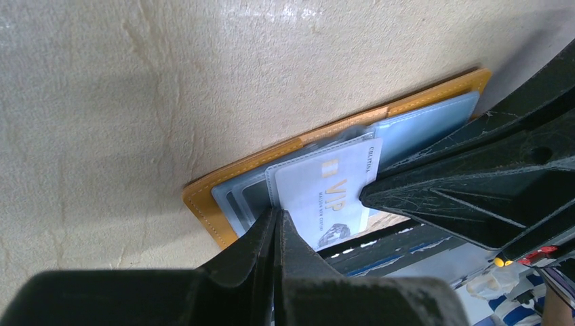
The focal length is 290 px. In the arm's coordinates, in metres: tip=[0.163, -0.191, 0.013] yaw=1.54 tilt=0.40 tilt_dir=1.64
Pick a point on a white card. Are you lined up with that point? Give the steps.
White card: pixel (325, 197)
Where the gripper would land: (269, 197)
Offset right in the image ≈ 0.029 m
Offset up in the image ≈ -0.001 m
Image right, in the arm's axes = (cos(yaw), sin(yaw)) = (cos(1.54), sin(1.54)) = (0.031, 1.000)
Image up, in the arm's axes = (-sin(yaw), cos(yaw)) = (-1.000, 0.031)
Move = offset right × image right + offset up × image up = 0.029 × (0.031, 1.000) + (-0.001) × (-1.000, 0.031) = (0.002, 0.029) m
Target = tip + move = (0.163, -0.191) + (0.002, 0.029) = (0.165, -0.162) m
Distance to move = √(0.002² + 0.029²) = 0.029 m
Lined up (within 0.02 m)? 0.029 ≥ 0.02, so no
